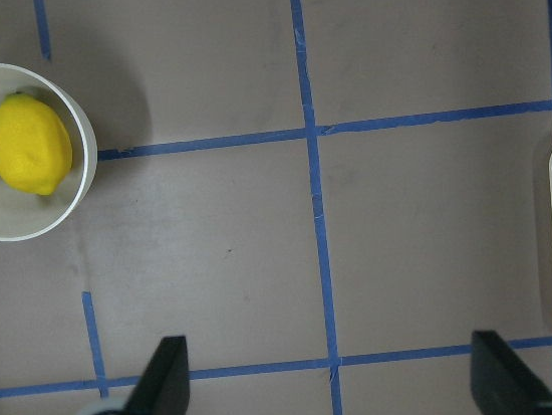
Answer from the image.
* **gap fingertips the bowl at pixel x=5, y=213:** 39.2cm
